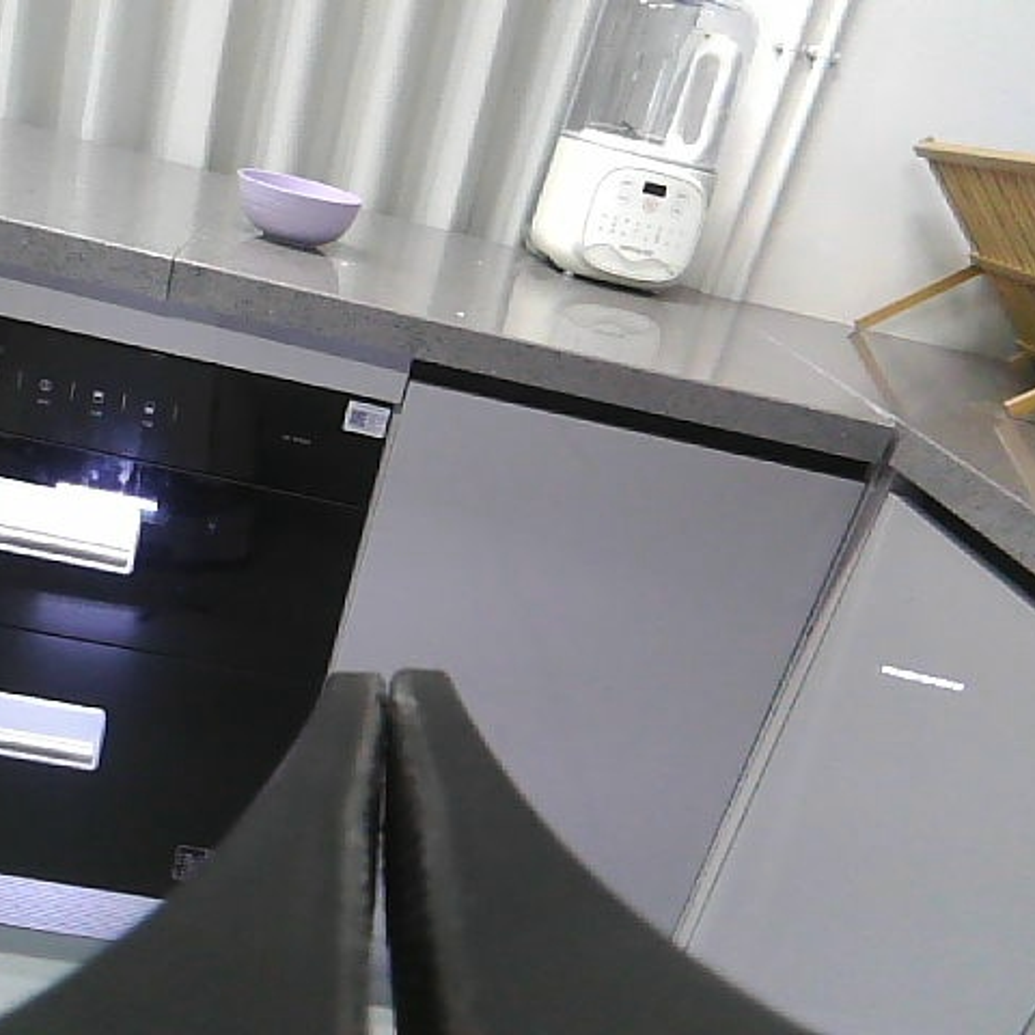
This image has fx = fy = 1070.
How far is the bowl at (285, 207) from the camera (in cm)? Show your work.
True size: about 11.6 cm
Edge pixels: (241, 196), (350, 223)
Apparent size = sqrt((350 - 241)^2 + (223 - 196)^2) = 112 px
Depth = focal length * true size / apparent size = 1070 * 11.6 / 112 = 110.8 cm
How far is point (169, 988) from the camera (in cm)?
6.2
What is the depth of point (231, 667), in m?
1.128
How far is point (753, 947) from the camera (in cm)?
112.6
